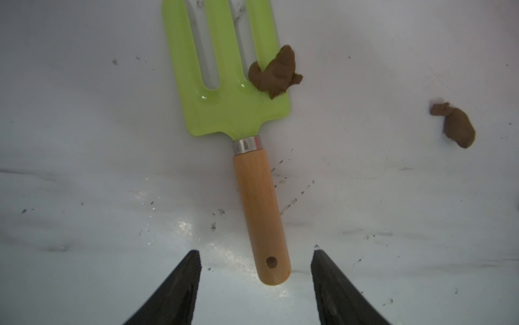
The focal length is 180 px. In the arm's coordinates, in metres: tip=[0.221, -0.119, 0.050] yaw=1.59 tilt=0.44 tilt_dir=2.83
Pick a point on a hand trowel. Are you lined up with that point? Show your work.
Hand trowel: pixel (238, 112)
Going straight down, the gripper lands at: (253, 247)
Offset right in the image: about -0.008 m
Offset up in the image: about 0.077 m
Image right, in the arm's axes = (cos(yaw), sin(yaw)) = (cos(1.59), sin(1.59)) = (-0.019, 1.000)
Image up, in the arm's axes = (-sin(yaw), cos(yaw)) = (-1.000, -0.019)
Move = offset right * image right + offset up * image up = -0.008 * (-0.019, 1.000) + 0.077 * (-1.000, -0.019) = (-0.077, -0.009) m
Target = tip + move = (0.221, -0.119) + (-0.077, -0.009) = (0.144, -0.128) m
Length of the move = sqrt((-0.077)^2 + (-0.009)^2) = 0.078 m
Lined up (within 0.02 m)? 0.078 >= 0.02, so no
